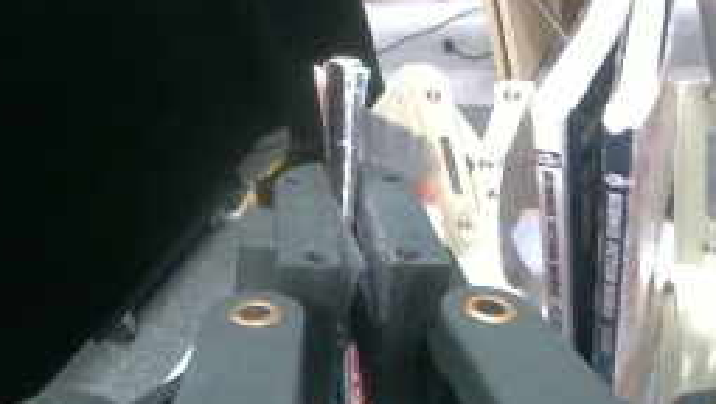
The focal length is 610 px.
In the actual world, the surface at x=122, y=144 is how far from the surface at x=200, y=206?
1.0 ft.
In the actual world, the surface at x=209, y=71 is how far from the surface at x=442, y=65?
2.9 ft.
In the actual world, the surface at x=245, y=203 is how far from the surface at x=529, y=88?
4.7 ft.
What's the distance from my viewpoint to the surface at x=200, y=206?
5.1 ft.
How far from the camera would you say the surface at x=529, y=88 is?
1.2 ft.
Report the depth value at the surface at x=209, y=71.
4.8 ft.
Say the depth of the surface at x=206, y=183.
5.1 ft.
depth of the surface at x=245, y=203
5.7 ft.
